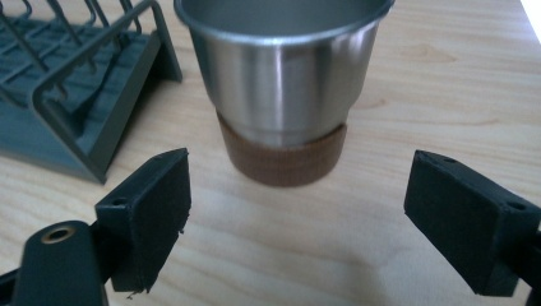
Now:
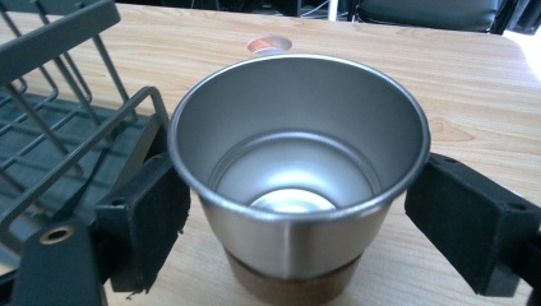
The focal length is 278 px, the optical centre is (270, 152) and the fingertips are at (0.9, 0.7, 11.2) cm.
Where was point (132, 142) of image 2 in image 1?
[135, 55]
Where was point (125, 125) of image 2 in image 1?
[130, 40]
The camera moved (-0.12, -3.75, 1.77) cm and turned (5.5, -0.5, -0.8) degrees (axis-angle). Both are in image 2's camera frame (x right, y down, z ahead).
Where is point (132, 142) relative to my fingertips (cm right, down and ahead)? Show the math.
Same point in image 1: (135, 55)
Lens distortion: small
With the camera's turn undone = (135, 55) rotated by (-5.5, 0.5, 0.8) degrees = (143, 83)
Parallax in y = 83 - 142 = -59 px
Pixels from centre = 83 - 152 = -69 px
Depth = (focal length × move down - pixels from centre × move ahead) / parallax = (278 × (-3.75) - (-69) × 1.77) / (-59) = (-1042.5 - (-122.13)) / (-59) = -920.37 / (-59) = 15.6 cm
Right of the camera = (x - centre x) × depth / focal length = (132 - 270) × 15.6 / 278 = -7.7 cm
Down from the camera = (y - centre y) × depth / focal length = (142 - 152) × 15.6 / 278 = -0.6 cm
From the fingertips = (right, down, depth) - fingertips = (-7.7, -0.6, 15.6) - (0.9, 0.7, 11.2) = (-8.6, -1.3, 4.4) cm
Would closing now pinch that exact spot? no
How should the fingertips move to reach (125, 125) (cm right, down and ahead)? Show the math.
Same point in image 1: (130, 40)
Lens distortion: small
With the camera's turn undone = (130, 40) rotated by (-5.5, 0.5, 0.8) degrees = (139, 69)
Parallax in y = 69 - 125 = -56 px
Pixels from centre = 69 - 152 = -83 px
Depth = (focal length × move down - pixels from centre × move ahead) / parallax = (278 × (-3.75) - (-83) × 1.77) / (-56) = (-1042.5 - (-146.91)) / (-56) = -895.59 / (-56) = 16.0 cm
Right of the camera = (x - centre x) × depth / focal length = (125 - 270) × 16.0 / 278 = -8.3 cm
Down from the camera = (y - centre y) × depth / focal length = (125 - 152) × 16.0 / 278 = -1.6 cm
From the fingertips = (right, down, depth) - fingertips = (-8.3, -1.6, 16.0) - (0.9, 0.7, 11.2) = (-9.2, -2.3, 4.8) cm
Would closing now pinch that exact spot? no
